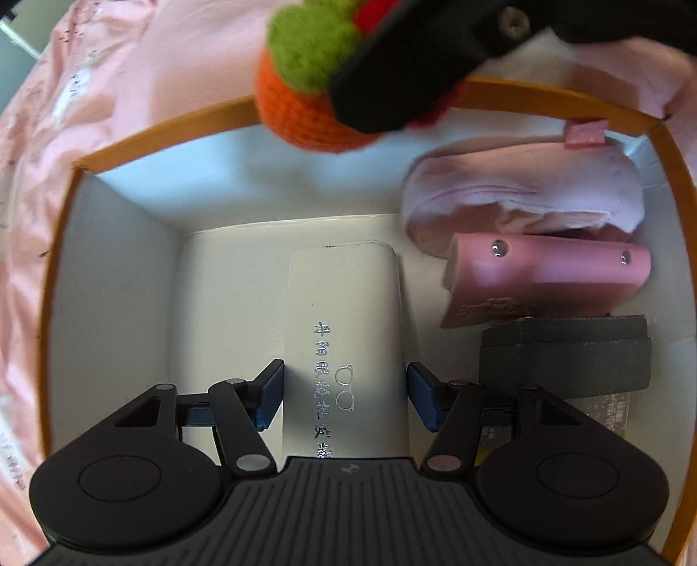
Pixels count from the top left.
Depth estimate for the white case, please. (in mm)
The depth is 134 millimetres.

